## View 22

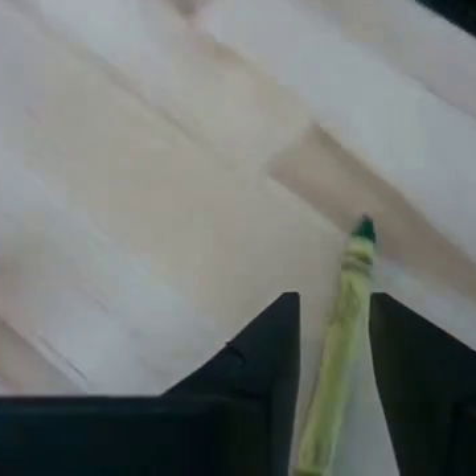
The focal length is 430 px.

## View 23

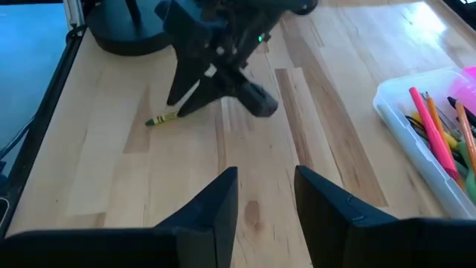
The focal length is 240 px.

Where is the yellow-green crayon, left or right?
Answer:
Left.
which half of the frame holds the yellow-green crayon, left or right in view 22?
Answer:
Right.
